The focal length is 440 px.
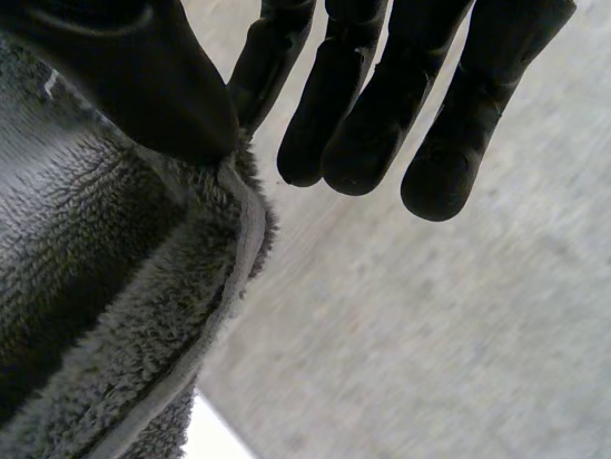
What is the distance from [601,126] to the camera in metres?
0.65

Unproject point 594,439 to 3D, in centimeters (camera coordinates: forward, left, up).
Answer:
(60.2, -39.2, -28.4)

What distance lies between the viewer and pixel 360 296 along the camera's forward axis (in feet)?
2.35

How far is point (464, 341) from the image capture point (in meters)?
0.66

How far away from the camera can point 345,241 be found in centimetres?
73.6

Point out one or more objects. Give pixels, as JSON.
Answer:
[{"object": "towel", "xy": [66, 325]}]

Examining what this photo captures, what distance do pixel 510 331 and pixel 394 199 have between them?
0.26 m

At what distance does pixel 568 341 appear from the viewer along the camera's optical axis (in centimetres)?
62.6

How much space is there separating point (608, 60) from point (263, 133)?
558 millimetres

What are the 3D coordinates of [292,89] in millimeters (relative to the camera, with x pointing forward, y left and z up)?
(800, 25, 257)

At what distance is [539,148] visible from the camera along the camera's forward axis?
667 millimetres

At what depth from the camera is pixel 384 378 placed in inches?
27.20

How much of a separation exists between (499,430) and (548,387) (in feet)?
0.30

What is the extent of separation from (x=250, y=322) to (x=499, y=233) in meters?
0.43

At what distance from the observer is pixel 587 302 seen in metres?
0.62
